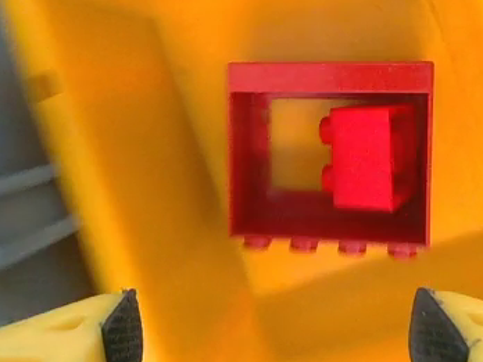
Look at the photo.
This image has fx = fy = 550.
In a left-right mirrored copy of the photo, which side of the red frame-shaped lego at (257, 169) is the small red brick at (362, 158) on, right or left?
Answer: left
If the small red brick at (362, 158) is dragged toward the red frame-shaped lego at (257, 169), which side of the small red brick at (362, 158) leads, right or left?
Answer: left
